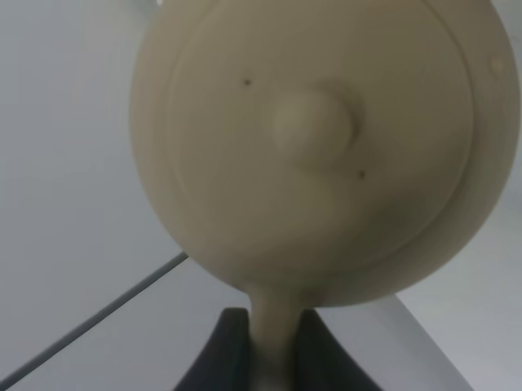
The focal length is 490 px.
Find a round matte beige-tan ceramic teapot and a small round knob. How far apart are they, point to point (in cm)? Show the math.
Round matte beige-tan ceramic teapot: at (325, 142), depth ≈ 8.8 cm
Small round knob: at (314, 129), depth ≈ 8.7 cm
Difference across the image ≈ 0.3 cm
Depth difference = 8.8 - 8.7 = 0.1 cm
Total distance = √(difference across the image² + depth difference²) = √(0.3² + 0.1²) = 0.3 cm
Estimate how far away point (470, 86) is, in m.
0.092
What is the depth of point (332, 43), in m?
0.088
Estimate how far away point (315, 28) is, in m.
0.088
